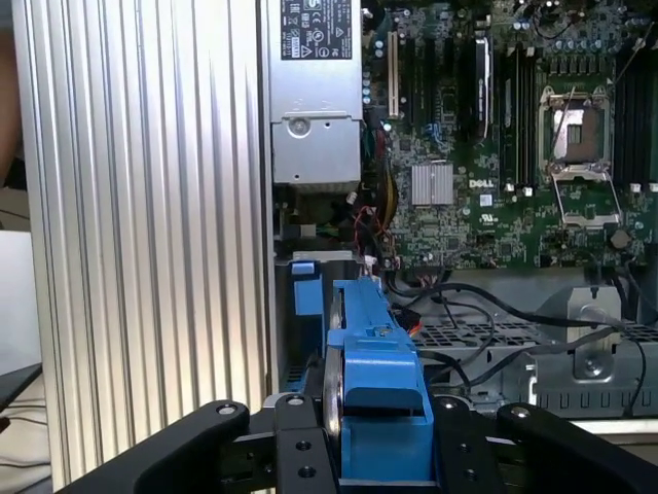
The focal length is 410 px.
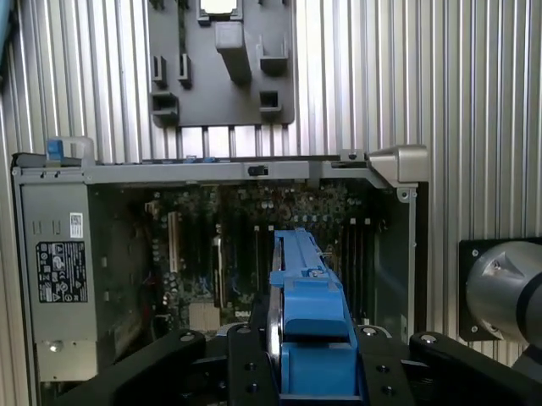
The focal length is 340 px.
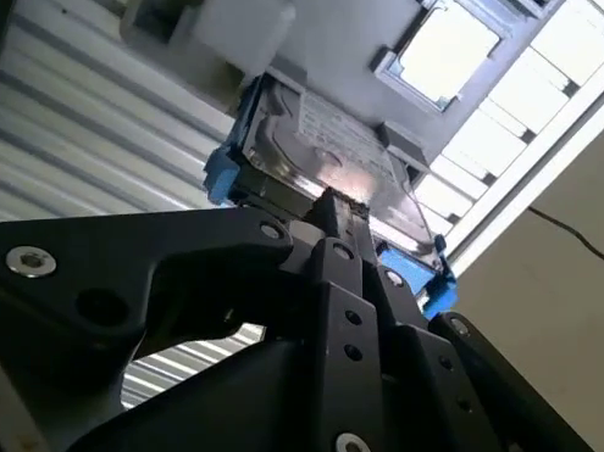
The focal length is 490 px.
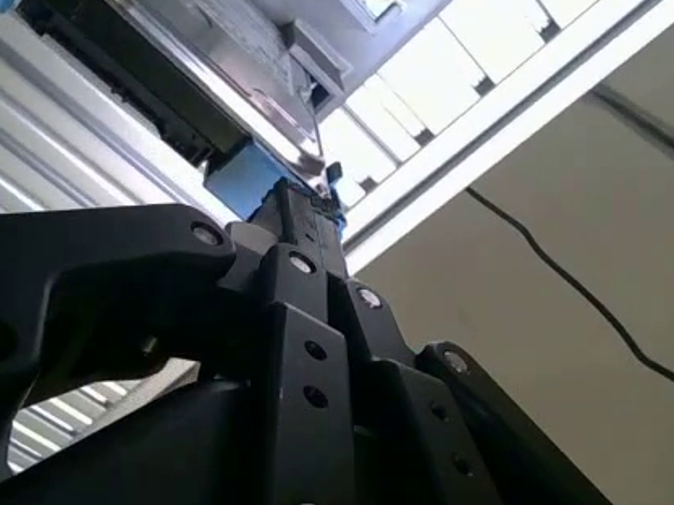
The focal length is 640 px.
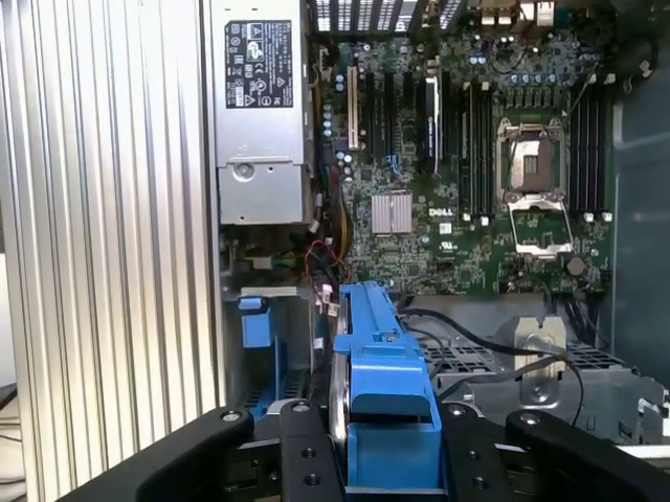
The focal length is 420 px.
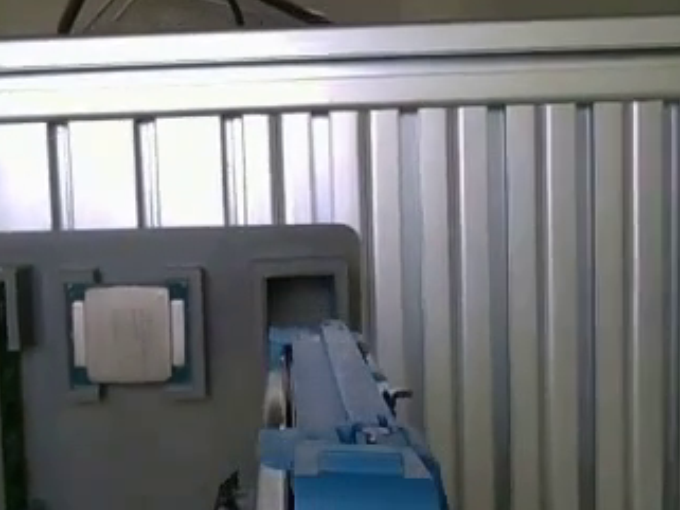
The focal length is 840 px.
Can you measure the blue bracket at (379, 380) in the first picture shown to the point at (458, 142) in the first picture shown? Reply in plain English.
Going straight from the blue bracket at (379, 380) in the first picture shown to the point at (458, 142) in the first picture shown covers 0.394 m.

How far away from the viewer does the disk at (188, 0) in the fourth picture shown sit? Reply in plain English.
Seen from the camera, the disk at (188, 0) in the fourth picture shown lies at a depth of 0.193 m.

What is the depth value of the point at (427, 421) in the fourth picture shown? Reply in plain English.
The range from the camera to the point at (427, 421) in the fourth picture shown is 0.092 m.

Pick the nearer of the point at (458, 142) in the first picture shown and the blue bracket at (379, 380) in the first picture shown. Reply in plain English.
When the point at (458, 142) in the first picture shown and the blue bracket at (379, 380) in the first picture shown are compared by distance to the camera, the closer is the blue bracket at (379, 380) in the first picture shown.

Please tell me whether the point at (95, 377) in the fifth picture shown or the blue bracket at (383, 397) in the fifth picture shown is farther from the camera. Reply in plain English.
Of the point at (95, 377) in the fifth picture shown and the blue bracket at (383, 397) in the fifth picture shown, the more distant from the viewpoint is the point at (95, 377) in the fifth picture shown.

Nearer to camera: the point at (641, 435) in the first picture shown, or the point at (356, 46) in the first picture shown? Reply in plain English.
Of the two, the point at (641, 435) in the first picture shown and the point at (356, 46) in the first picture shown, the one nearest the camera is the point at (356, 46) in the first picture shown.

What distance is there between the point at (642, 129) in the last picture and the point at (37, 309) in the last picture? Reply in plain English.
The real-world distance between the point at (642, 129) in the last picture and the point at (37, 309) in the last picture is approximately 0.287 m.

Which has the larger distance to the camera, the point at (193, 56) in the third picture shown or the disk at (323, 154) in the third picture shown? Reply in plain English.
Checking the point at (193, 56) in the third picture shown against the disk at (323, 154) in the third picture shown, the farther from the camera turns out to be the point at (193, 56) in the third picture shown.

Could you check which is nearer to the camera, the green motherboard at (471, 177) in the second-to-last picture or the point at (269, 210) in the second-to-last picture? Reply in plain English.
Of the green motherboard at (471, 177) in the second-to-last picture and the point at (269, 210) in the second-to-last picture, the lower depth value goes to the point at (269, 210) in the second-to-last picture.

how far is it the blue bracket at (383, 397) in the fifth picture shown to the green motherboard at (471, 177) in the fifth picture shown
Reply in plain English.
A straight line from the blue bracket at (383, 397) in the fifth picture shown to the green motherboard at (471, 177) in the fifth picture shown would be 0.407 m long.

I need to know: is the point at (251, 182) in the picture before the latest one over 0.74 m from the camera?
Nope

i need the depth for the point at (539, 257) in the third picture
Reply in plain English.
The camera is separated from the point at (539, 257) in the third picture by 1.361 m.

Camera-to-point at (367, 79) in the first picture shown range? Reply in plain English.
Along the camera's viewing axis, the point at (367, 79) in the first picture shown is 0.437 m out.

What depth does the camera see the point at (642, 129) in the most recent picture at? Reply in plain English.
Measured from the camera, the point at (642, 129) in the most recent picture is 0.398 m away.

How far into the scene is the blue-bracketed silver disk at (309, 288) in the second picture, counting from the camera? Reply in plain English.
The camera sees the blue-bracketed silver disk at (309, 288) in the second picture at a depth of 0.118 m.

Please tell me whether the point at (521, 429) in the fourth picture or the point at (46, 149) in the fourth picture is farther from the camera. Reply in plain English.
Comparing how far the point at (521, 429) in the fourth picture and the point at (46, 149) in the fourth picture are from the camera, the farther is the point at (46, 149) in the fourth picture.

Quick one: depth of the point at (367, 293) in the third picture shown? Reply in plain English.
Relative to the camera, the point at (367, 293) in the third picture shown sits at a depth of 0.123 m.

